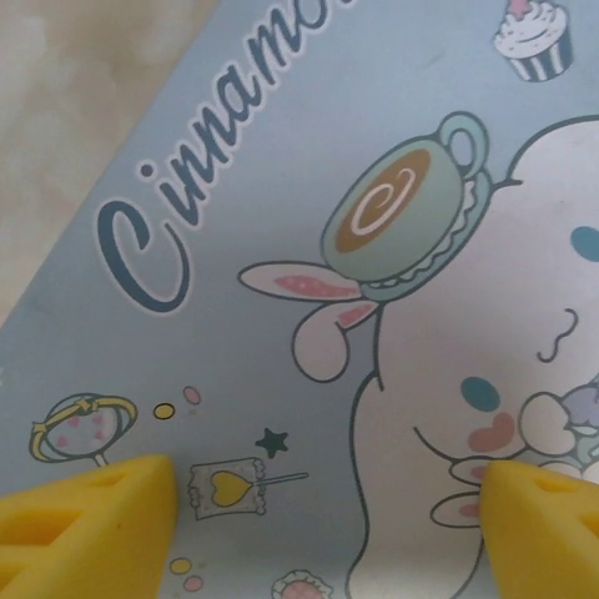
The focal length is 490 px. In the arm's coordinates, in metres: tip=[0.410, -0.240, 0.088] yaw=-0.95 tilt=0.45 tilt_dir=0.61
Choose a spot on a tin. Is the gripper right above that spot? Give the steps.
Tin: at (247, 187)
Going straight down, the gripper lands at: (330, 478)
Gap right in the image ~ -0.016 m
Gap up in the image ~ 0.055 m
Image right, in the arm's axes = (cos(yaw), sin(yaw)) = (cos(-0.95), sin(-0.95)) = (0.582, -0.813)
Image up, in the arm's axes = (-sin(yaw), cos(yaw)) = (0.813, 0.582)
Move = gap right * image right + gap up * image up = -0.016 * (0.582, -0.813) + 0.055 * (0.813, 0.582) = (0.035, 0.045) m
Goal = tip + move = (0.410, -0.240) + (0.035, 0.045) = (0.445, -0.195) m
Length of the move = sqrt(0.035**2 + 0.045**2) = 0.057 m
Lined up (within 0.02 m)? 0.057 >= 0.02, so no
